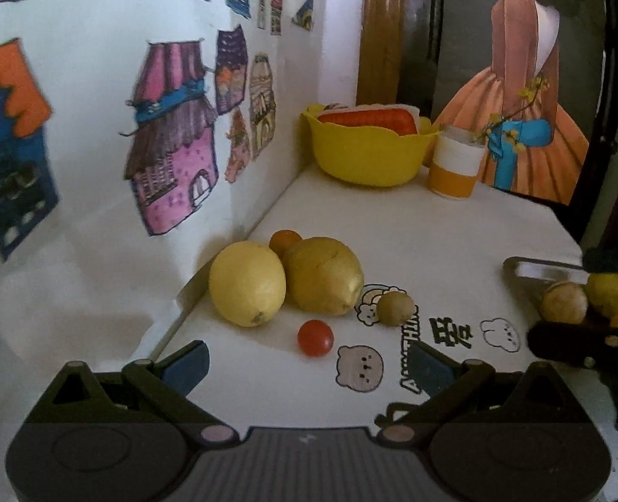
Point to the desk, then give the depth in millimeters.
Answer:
(410, 246), 327 millimeters

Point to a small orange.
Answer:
(284, 240)

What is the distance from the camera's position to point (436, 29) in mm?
584

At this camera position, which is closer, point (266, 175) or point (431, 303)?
point (431, 303)

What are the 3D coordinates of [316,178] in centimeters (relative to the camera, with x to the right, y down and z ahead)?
(1.2, -11.3, 47.0)

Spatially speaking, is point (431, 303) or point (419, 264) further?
point (419, 264)

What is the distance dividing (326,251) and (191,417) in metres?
0.164

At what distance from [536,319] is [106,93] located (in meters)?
0.352

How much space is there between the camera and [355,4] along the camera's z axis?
43.8cm

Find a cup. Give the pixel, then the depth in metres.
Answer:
[456, 167], 0.419 metres

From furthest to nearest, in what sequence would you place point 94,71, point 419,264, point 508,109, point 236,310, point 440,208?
point 508,109 > point 440,208 > point 419,264 > point 236,310 > point 94,71

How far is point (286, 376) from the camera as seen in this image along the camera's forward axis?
186mm

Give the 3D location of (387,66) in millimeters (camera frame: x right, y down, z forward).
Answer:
(143, -341, 484)

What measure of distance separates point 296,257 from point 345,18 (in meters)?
0.510

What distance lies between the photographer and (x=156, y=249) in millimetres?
166

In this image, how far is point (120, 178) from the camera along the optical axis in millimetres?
131

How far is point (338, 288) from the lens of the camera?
20.8 cm

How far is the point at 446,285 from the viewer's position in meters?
0.273

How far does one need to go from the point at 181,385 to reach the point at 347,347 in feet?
0.427

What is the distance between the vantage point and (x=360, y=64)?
49.5 cm
